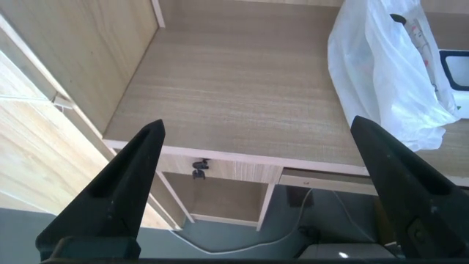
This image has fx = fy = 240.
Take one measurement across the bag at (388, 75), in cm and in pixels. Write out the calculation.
Physical span ≈ 17.4 cm
Opposite edges: (339, 98), (439, 53)
Span in pixels = √((439 − 339)² + (98 − 53)²) = 110 px
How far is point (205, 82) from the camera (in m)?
0.478
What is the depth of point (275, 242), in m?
0.969
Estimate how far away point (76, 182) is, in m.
0.562
